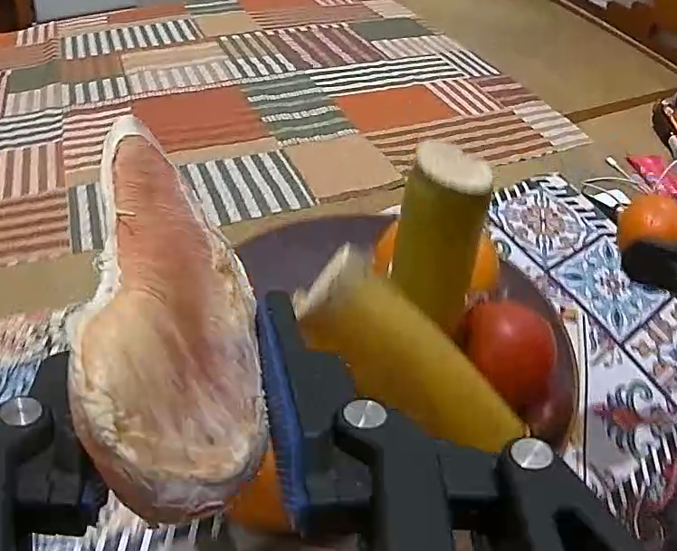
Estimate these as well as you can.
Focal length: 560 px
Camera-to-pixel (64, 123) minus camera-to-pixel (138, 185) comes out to 24 inches.
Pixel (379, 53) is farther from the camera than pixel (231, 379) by 36 inches.
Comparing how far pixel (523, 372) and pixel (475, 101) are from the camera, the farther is pixel (475, 101).
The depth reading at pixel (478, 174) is 8 inches.
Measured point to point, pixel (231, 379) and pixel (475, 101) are 35 inches apart.
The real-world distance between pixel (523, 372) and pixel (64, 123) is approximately 30 inches.
